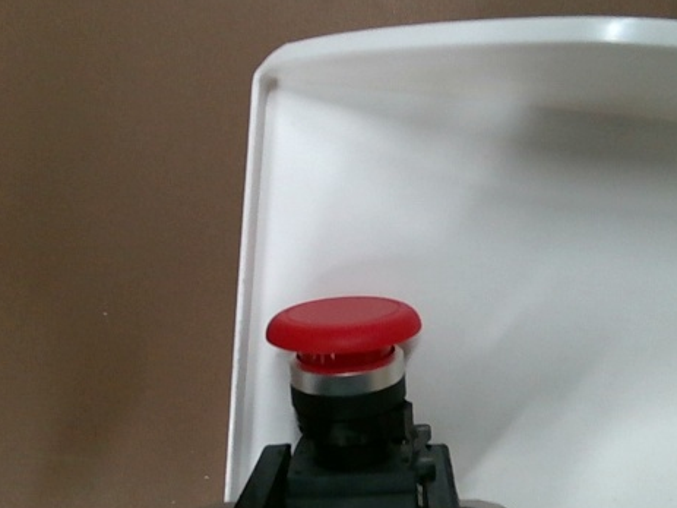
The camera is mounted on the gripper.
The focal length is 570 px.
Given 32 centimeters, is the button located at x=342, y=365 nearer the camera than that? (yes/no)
yes

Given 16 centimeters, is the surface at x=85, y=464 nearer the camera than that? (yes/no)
no

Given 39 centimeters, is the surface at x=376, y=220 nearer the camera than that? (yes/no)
yes

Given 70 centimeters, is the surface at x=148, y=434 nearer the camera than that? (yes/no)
yes

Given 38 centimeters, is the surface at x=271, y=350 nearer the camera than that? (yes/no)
yes

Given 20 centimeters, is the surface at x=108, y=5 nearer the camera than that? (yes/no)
no

